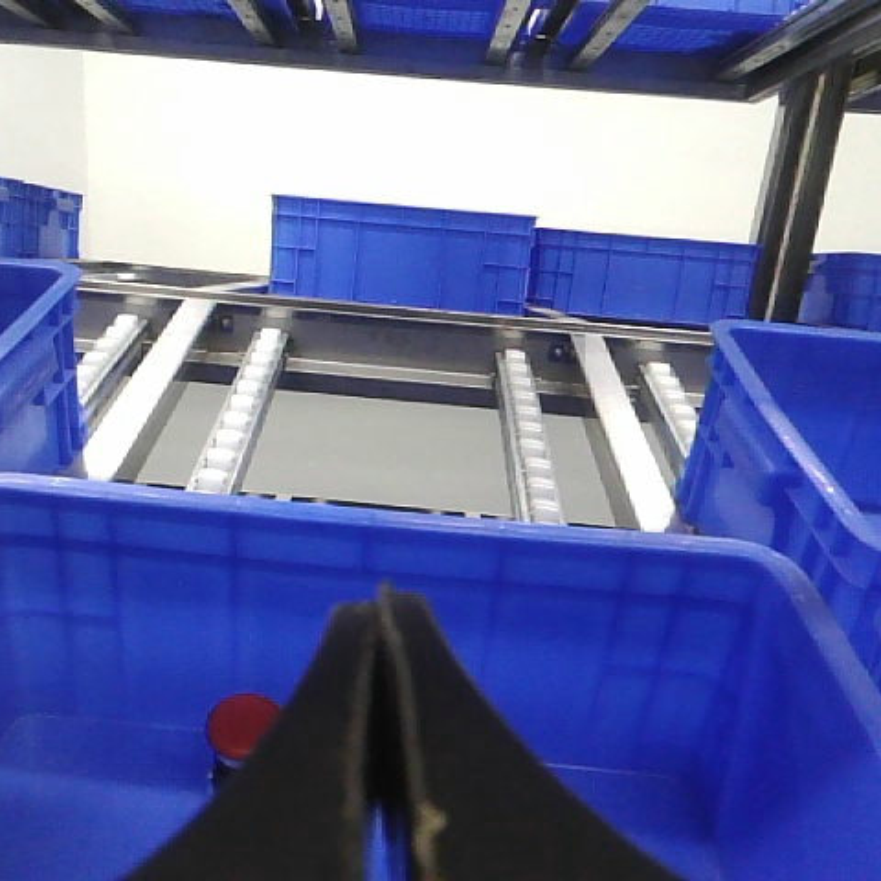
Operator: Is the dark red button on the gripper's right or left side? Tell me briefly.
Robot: To reach the dark red button, the hand has to go left.
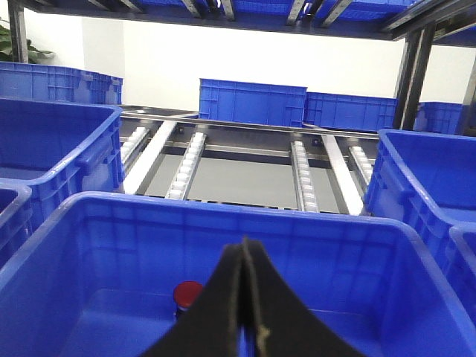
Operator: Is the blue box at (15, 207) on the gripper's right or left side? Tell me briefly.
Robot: To reach the blue box at (15, 207), the hand has to go left.
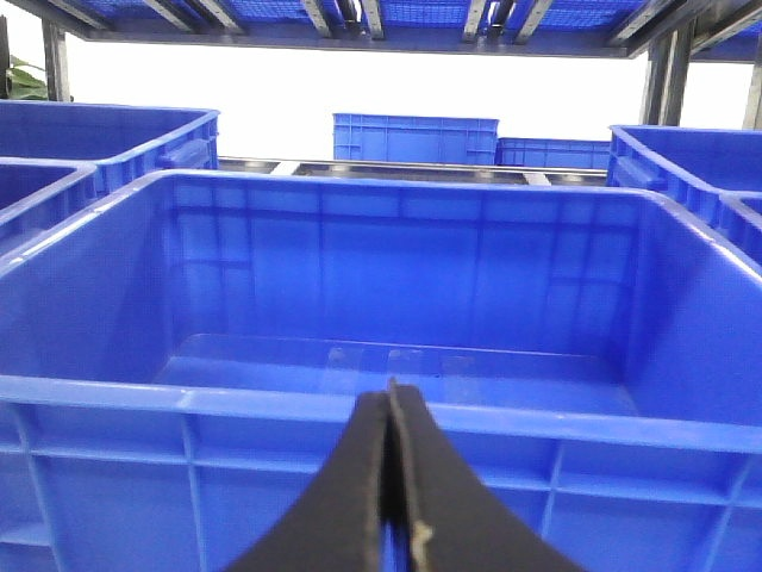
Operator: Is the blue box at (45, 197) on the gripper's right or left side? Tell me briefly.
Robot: To reach the blue box at (45, 197), the hand has to go left.
